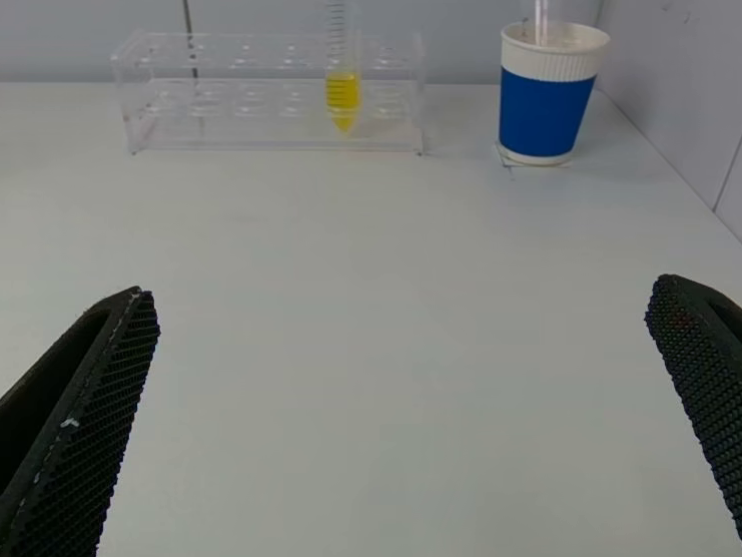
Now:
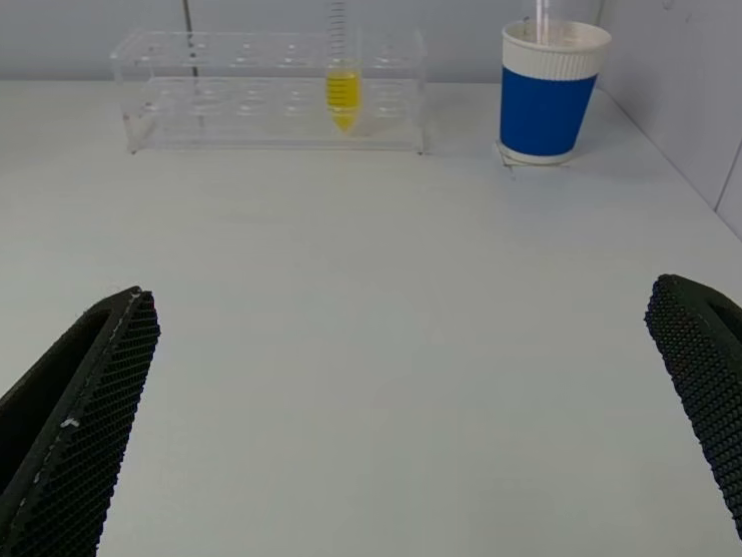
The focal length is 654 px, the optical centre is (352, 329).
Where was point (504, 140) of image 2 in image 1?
[503, 141]
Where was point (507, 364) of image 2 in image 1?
[505, 364]
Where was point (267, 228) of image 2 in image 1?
[267, 229]
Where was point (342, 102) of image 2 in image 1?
[342, 103]
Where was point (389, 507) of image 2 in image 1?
[387, 507]
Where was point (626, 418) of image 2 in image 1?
[624, 418]
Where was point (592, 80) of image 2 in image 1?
[590, 81]
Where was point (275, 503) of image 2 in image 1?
[275, 503]
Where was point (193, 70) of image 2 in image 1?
[193, 71]
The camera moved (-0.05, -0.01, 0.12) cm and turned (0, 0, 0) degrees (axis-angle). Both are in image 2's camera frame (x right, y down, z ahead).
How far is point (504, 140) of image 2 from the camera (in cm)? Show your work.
Same point in image 1: (503, 141)
Lens distortion: small
Without the rotation = (503, 141) rotated by (0, 0, 0) degrees = (503, 141)
Parallax in x = 503 - 504 = -1 px, too small to triangulate
Depth by eye ≈ 51.3 cm
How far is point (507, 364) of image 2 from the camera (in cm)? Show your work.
Same point in image 1: (505, 364)
Lens distortion: small
Without the rotation = (505, 364) rotated by (0, 0, 0) degrees = (505, 364)
Parallax in x = 505 - 507 = -2 px, too small to triangulate
Depth by eye ≈ 32.4 cm
